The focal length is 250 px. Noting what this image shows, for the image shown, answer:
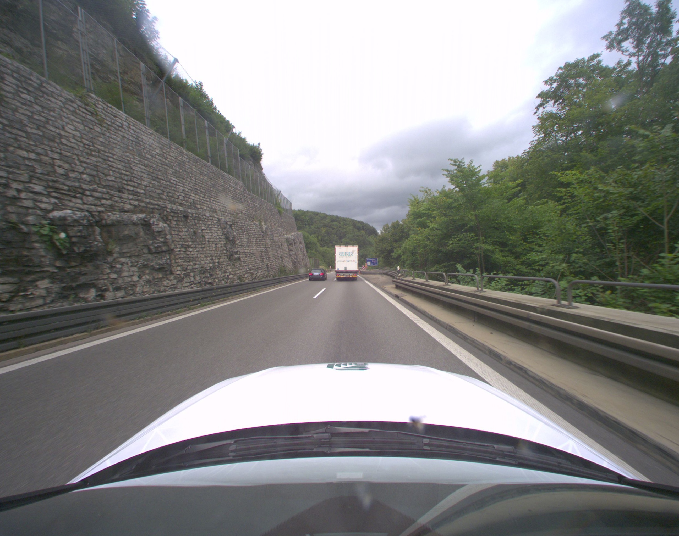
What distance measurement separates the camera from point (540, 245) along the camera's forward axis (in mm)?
14044

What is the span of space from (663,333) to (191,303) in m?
11.9

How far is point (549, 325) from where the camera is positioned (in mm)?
3717

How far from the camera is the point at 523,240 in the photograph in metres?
14.1

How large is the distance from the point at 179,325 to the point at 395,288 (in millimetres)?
11625

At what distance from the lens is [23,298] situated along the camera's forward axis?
532 cm

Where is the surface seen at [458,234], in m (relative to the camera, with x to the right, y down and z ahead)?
(7.83, -2.20, 17.45)

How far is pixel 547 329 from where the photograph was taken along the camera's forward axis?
370 centimetres

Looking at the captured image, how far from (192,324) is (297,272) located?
85.0ft

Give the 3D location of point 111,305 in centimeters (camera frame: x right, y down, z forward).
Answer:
(-622, 103, 678)

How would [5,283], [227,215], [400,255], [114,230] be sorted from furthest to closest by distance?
[400,255] → [227,215] → [114,230] → [5,283]

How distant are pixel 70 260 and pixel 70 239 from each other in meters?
0.52

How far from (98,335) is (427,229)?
19.6 metres

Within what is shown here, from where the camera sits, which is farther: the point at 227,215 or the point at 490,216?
the point at 227,215

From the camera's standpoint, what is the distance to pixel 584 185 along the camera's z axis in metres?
8.95

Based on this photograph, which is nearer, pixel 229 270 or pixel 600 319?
pixel 600 319

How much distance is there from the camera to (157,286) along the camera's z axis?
927cm

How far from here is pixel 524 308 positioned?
4.37 meters

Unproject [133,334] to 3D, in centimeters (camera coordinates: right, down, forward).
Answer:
(-506, 160, 610)

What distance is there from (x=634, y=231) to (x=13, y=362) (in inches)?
620

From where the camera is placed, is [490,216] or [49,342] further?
[490,216]

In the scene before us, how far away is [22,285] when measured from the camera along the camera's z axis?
5421mm

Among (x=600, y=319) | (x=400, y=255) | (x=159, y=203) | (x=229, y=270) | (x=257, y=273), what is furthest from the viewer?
(x=400, y=255)
